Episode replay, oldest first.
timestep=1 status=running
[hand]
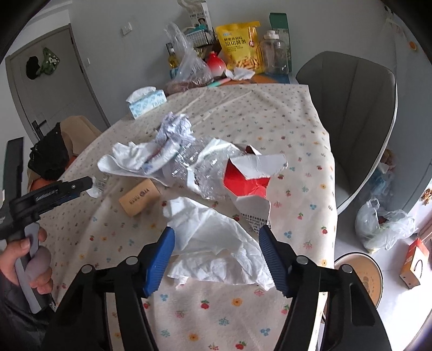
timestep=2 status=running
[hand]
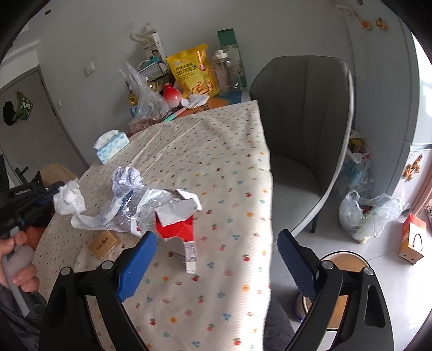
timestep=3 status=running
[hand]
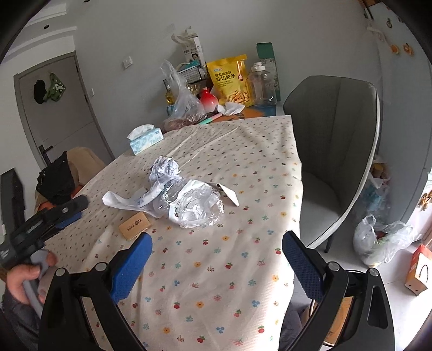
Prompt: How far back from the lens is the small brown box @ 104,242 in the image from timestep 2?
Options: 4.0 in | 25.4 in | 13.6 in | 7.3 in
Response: 7.3 in

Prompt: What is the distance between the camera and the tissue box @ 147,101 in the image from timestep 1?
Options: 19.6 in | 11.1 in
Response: 19.6 in

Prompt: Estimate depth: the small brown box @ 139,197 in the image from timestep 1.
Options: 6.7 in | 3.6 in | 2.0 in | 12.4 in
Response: 6.7 in

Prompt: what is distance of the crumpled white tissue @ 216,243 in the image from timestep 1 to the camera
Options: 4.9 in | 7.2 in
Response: 4.9 in

